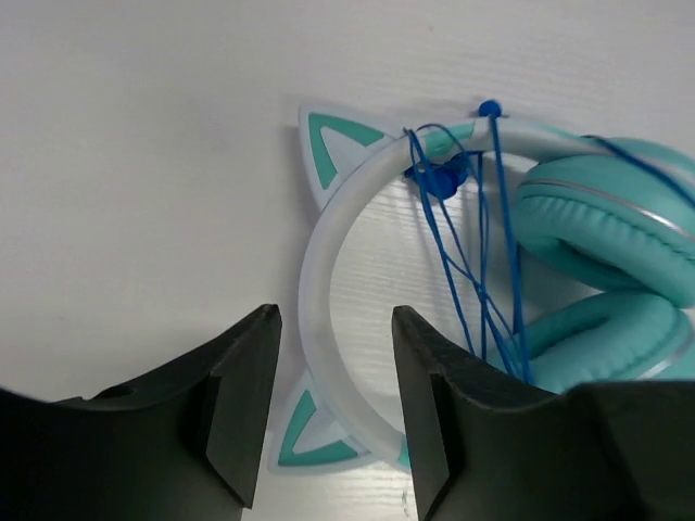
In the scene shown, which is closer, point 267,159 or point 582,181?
point 582,181

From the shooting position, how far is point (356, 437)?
0.643ft

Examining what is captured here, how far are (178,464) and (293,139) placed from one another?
183mm

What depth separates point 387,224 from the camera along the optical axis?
0.226m

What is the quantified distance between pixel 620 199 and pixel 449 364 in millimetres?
121

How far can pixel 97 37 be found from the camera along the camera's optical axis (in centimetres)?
21.2

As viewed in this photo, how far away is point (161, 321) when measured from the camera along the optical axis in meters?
0.212

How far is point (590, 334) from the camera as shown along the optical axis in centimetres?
16.8

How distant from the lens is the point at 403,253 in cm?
22.6

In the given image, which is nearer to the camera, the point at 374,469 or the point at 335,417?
the point at 335,417

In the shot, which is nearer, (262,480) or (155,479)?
(155,479)

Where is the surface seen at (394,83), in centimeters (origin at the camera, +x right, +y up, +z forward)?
(2.4, 9.9, 22.8)

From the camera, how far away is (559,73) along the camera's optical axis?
23.8 cm

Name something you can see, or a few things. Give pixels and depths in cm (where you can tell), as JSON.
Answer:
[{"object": "white cat-ear headband", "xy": [317, 250], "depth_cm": 20.6}, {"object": "thin blue cable", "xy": [480, 284]}]

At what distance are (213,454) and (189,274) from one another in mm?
147

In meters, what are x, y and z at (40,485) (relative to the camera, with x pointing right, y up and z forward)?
(-0.031, -0.022, 0.043)

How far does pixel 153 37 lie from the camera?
0.706 feet

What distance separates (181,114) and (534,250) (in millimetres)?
189
